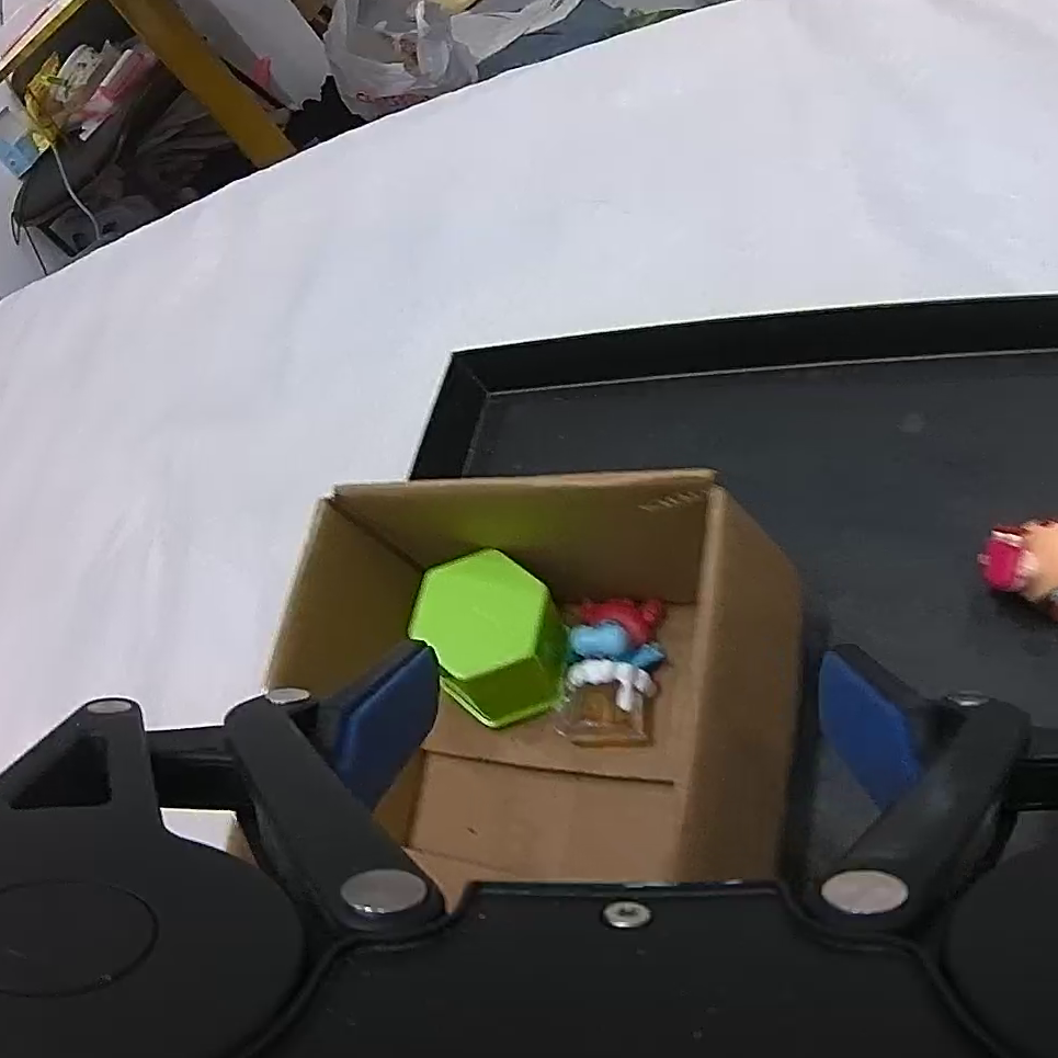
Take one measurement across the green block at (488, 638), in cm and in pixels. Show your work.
Real size ~ 6.5 cm
Edge pixels: (456, 560), (523, 719)
Size in the image = sqrt((523 - 456)**2 + (719 - 560)**2) = 173 px
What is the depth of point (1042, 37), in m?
0.400
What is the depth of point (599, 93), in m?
0.531
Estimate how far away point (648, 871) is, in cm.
26.8
